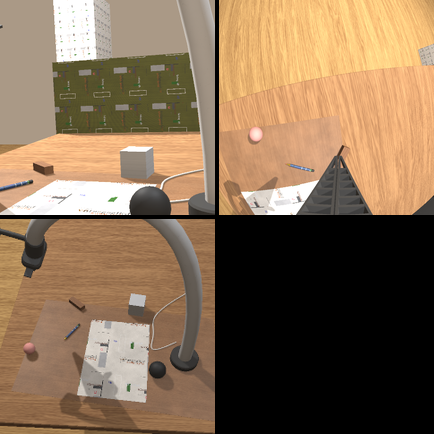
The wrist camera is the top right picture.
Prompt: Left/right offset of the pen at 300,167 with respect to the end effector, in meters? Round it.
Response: left by 0.12 meters

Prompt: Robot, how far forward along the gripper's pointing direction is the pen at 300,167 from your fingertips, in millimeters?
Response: 134 millimeters

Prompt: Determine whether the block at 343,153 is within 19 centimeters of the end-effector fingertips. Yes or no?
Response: no

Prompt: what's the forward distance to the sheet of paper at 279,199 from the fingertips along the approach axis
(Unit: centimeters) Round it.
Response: 7 centimeters

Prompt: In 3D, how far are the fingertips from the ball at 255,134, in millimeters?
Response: 241 millimeters

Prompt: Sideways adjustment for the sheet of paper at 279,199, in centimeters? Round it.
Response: left by 20 centimeters

